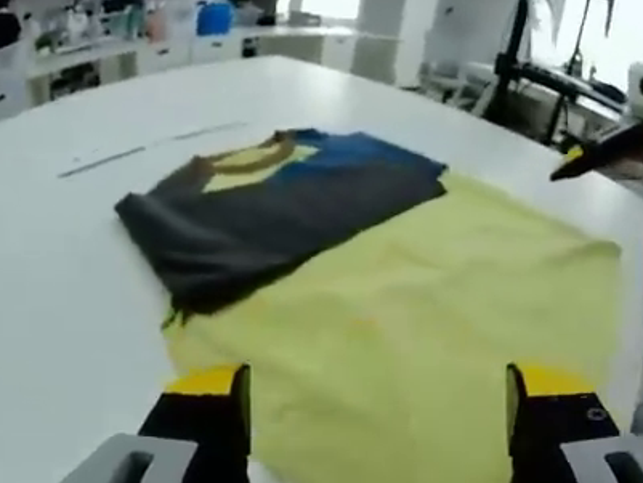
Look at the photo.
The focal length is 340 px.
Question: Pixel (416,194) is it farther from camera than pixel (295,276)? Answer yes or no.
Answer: yes

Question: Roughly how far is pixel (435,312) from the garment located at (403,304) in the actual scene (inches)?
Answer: 0.9

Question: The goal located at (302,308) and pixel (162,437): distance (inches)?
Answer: not visible

